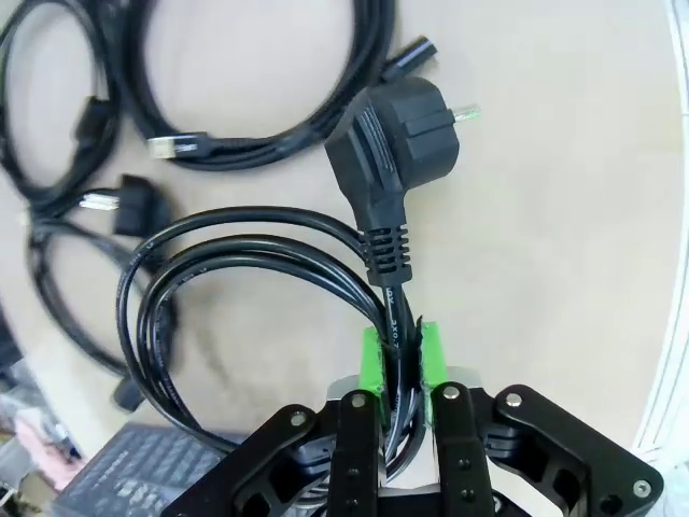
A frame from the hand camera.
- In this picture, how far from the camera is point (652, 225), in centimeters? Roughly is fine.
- Around 19 cm.
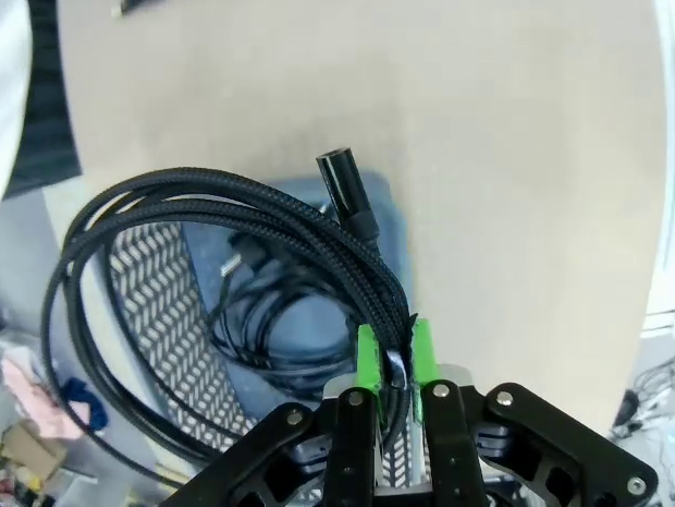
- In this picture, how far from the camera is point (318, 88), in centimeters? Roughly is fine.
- Around 31 cm.
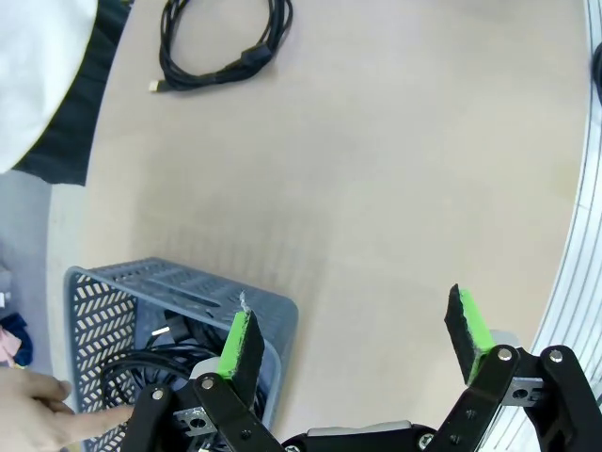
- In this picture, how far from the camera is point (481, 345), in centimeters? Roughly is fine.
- Around 10 cm.
